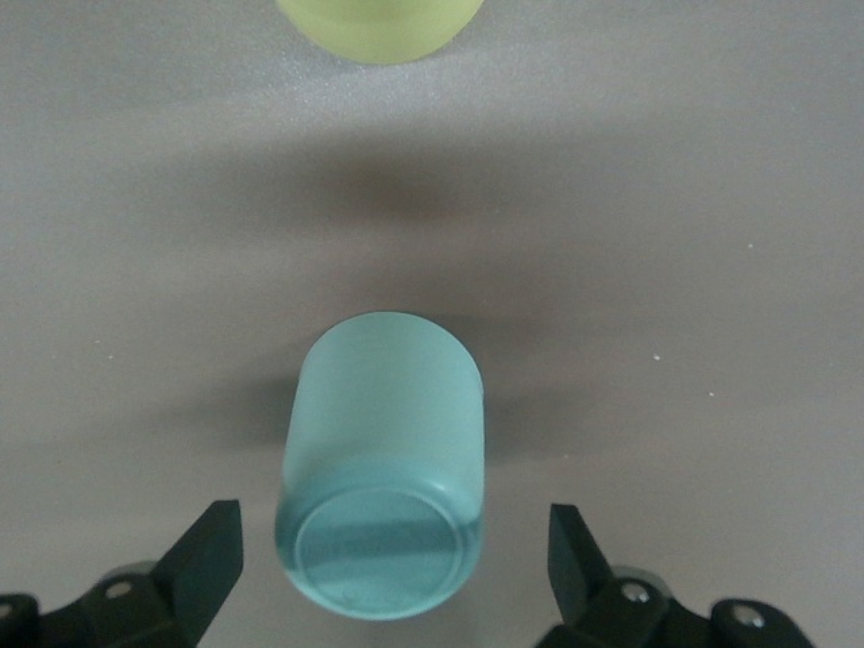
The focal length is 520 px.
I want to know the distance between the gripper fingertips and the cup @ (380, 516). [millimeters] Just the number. 34
